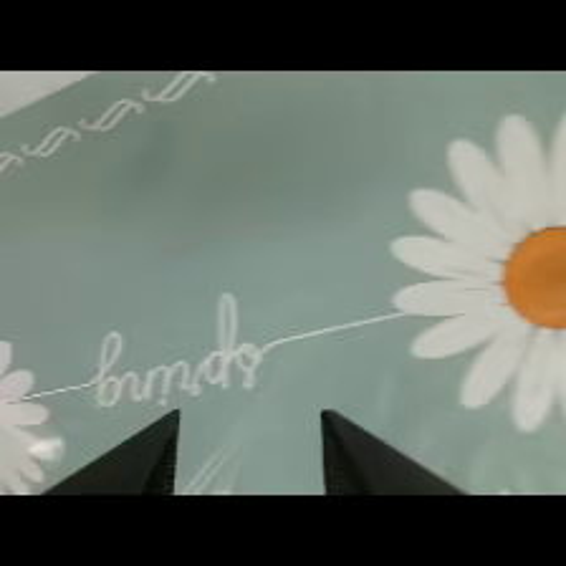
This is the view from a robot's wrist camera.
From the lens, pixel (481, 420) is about 25.4 cm away.
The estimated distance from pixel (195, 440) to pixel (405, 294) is 13.4 cm.
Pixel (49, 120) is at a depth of 28.0 cm.
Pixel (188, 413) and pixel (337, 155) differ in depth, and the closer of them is pixel (337, 155).
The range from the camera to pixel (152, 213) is 27.7 cm.
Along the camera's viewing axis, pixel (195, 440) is 30.5 cm out.
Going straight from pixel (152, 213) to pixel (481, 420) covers 17.7 cm.
